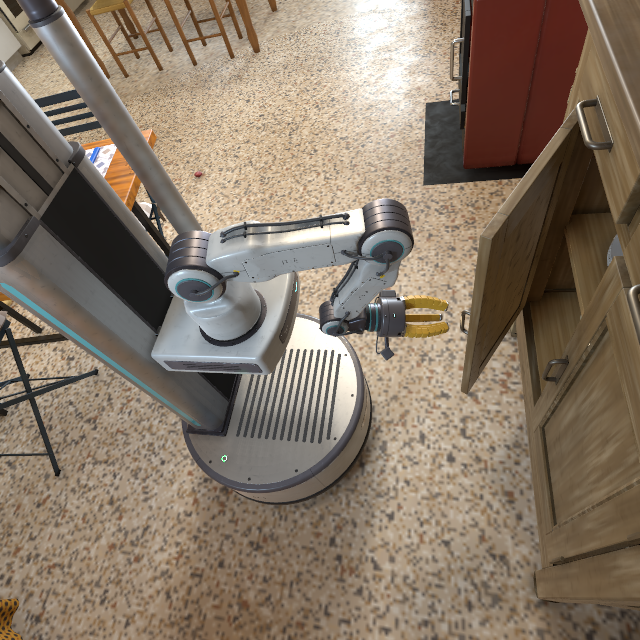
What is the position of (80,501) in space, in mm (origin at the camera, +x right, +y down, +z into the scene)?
(-834, 632, 1479)

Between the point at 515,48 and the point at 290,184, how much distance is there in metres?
1.10

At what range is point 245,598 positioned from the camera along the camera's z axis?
1207 mm

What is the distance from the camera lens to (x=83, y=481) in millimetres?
1518

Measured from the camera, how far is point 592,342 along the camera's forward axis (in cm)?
66.7

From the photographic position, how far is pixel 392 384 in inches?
57.22

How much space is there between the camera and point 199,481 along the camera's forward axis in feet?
4.67

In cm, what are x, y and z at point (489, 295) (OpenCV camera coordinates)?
(32.3, -4.7, 81.0)

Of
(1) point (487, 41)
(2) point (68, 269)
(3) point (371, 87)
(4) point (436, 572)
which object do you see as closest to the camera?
(2) point (68, 269)

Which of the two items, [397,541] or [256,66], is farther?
[256,66]

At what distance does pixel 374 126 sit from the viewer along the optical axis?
2253 mm

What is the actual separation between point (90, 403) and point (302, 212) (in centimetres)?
123.0

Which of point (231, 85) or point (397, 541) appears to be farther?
point (231, 85)

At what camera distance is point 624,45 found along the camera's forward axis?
56.2 cm

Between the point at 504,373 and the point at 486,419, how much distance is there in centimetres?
17.2

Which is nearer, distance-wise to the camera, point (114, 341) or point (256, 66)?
point (114, 341)

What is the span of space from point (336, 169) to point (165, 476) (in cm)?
158.3

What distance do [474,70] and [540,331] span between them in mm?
1015

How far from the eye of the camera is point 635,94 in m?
0.51

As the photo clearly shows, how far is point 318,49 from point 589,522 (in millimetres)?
3075

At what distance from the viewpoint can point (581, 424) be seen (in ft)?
2.42

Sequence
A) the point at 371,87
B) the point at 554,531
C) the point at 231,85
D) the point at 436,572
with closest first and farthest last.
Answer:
1. the point at 554,531
2. the point at 436,572
3. the point at 371,87
4. the point at 231,85

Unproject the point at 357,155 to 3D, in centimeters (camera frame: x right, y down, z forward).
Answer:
(19.0, -83.5, 215.5)
